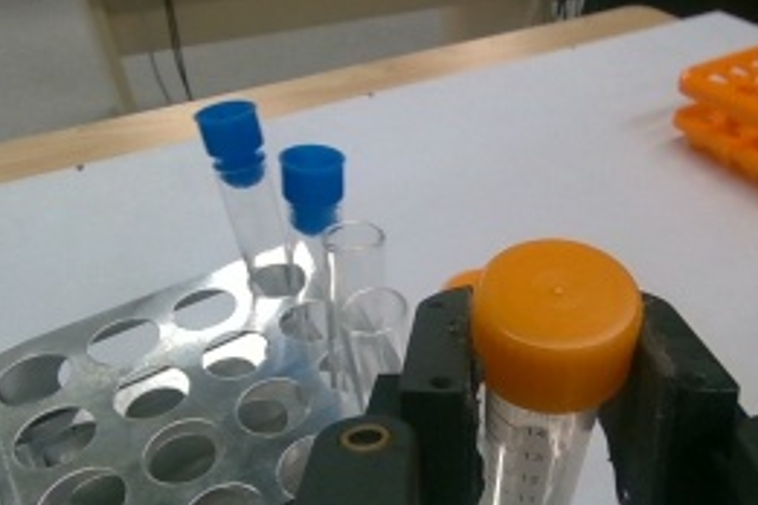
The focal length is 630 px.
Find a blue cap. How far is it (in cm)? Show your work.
Location: (312, 163)
Endpoints: (312, 146), (312, 233)
Apparent size = 233 - 146 = 87 px
Actual size ≈ 2.2 cm
Distance = focal length * actual size / apparent size = 630 * 2.2 / 87 = 15.9 cm
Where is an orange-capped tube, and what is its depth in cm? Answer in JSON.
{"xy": [556, 294], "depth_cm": 9.4}
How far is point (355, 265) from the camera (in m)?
0.151
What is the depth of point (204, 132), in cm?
16.2
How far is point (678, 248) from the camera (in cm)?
34.4
